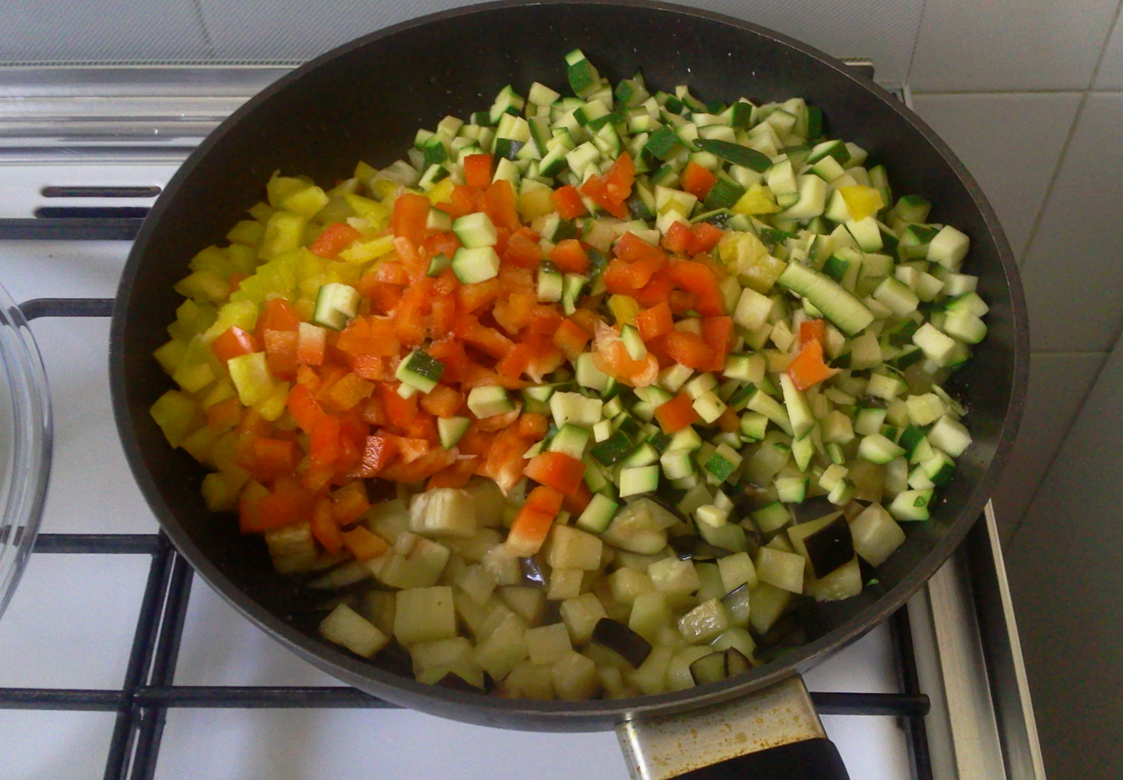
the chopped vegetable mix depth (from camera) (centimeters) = 36.5
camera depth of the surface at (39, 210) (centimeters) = 41.8
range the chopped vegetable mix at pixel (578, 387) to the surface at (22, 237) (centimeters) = 20.3
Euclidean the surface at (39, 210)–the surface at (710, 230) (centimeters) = 23.8
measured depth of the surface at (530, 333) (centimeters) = 36.4
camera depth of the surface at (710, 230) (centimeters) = 37.4
